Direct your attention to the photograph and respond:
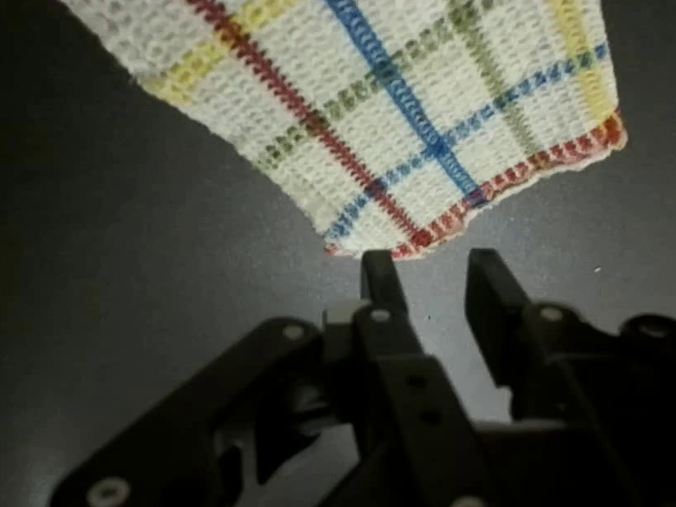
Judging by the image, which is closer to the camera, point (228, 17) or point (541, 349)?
point (541, 349)

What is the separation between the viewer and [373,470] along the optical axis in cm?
8.9

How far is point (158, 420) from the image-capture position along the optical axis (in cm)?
9.5

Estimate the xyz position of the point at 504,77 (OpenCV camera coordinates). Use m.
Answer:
(0.056, -0.060, 0.204)

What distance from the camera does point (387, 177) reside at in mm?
228

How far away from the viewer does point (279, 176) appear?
0.21m

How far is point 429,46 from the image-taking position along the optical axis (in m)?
0.19

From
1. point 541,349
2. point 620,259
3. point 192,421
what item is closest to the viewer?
point 192,421

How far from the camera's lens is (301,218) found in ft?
0.79

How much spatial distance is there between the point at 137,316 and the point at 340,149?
116 mm

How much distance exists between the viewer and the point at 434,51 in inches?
7.48

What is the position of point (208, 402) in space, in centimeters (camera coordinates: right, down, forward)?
(-2.1, 2.4, 9.9)

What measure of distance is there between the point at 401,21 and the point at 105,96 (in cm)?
8.9

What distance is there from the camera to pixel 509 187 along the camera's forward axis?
0.808ft

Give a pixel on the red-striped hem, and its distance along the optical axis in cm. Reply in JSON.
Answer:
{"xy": [511, 180], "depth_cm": 24.4}

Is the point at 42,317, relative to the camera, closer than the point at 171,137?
No

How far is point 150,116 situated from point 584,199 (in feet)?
0.68

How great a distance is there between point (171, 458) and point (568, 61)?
182 millimetres
